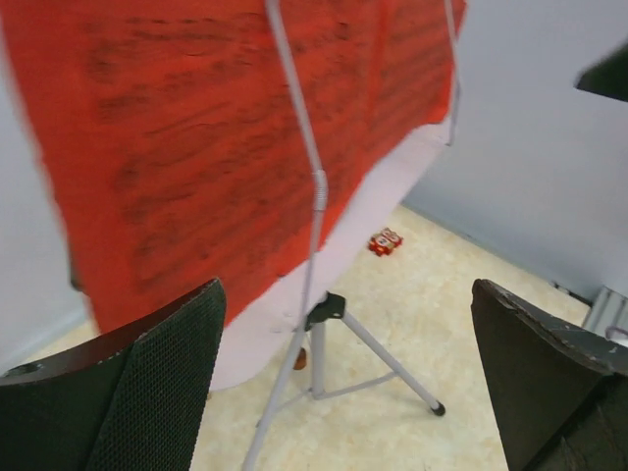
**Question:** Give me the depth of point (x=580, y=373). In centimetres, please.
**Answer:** I'd say 7.6 centimetres.

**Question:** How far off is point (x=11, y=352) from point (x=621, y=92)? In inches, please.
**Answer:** approx 36.4 inches

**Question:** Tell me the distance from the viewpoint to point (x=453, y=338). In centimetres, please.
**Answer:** I'd estimate 76.5 centimetres.

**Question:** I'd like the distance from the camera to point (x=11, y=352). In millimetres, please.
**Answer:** Its depth is about 752 millimetres.

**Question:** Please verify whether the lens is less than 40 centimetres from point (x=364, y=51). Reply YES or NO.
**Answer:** YES

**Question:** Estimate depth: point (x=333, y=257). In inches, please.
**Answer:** Roughly 11.3 inches from the viewpoint.

